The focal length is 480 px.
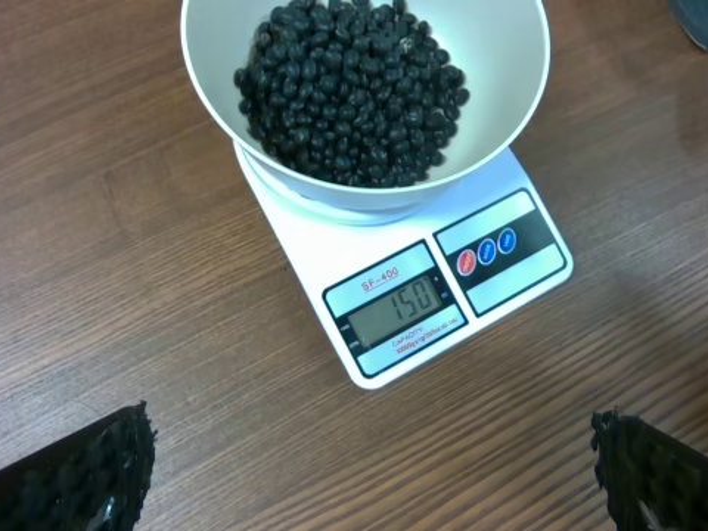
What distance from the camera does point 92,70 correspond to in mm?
322

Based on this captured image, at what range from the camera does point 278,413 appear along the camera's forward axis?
273 mm

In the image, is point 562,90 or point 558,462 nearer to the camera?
point 558,462

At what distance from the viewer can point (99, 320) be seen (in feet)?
0.929

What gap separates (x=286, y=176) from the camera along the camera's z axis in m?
0.198

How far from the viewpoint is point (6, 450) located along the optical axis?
0.265m

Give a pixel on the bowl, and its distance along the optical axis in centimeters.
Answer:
[511, 103], 23.3 centimeters

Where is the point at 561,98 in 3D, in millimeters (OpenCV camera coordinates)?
(147, -119, 329)

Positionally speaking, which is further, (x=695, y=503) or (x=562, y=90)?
(x=562, y=90)

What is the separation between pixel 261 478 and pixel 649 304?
0.852ft

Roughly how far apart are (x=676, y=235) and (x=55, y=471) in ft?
1.165

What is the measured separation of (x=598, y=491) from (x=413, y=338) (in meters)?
0.141

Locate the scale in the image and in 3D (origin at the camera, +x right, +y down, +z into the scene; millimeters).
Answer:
(511, 280), at (93, 9, 278)

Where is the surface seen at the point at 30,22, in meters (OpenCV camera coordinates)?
(-0.213, -0.161, 0.329)

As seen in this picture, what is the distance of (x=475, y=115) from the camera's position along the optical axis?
268 millimetres

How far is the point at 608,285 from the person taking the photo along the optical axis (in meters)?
0.297

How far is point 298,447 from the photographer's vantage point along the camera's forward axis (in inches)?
10.59

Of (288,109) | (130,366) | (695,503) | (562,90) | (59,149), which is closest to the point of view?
(695,503)

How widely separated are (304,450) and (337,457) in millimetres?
19
